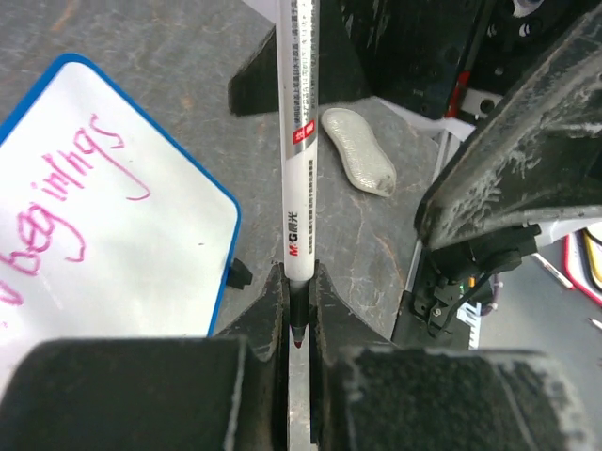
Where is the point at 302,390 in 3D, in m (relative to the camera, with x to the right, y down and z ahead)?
(-0.004, 0.166, 0.372)

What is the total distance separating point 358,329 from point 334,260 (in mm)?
373

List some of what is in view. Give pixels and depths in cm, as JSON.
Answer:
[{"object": "pink-capped white marker", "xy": [299, 141], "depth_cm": 10.0}]

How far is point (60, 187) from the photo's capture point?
0.780 feet

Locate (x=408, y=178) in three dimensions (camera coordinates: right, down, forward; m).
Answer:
(0.167, -0.078, 0.605)

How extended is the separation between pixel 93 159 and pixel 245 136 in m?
0.250

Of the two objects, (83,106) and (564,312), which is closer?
(83,106)

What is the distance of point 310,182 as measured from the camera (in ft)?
0.350

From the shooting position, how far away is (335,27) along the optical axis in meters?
0.146

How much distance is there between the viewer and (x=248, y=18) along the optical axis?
2.007ft

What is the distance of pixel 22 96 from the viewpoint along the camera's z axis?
37.9 cm

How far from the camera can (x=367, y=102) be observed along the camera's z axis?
0.648 meters

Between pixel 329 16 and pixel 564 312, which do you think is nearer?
pixel 329 16

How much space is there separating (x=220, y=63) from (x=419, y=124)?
0.377m

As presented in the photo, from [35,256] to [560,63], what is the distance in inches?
10.32

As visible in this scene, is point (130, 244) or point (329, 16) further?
point (130, 244)

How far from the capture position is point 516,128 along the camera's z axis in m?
0.076

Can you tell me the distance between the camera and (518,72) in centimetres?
14.2
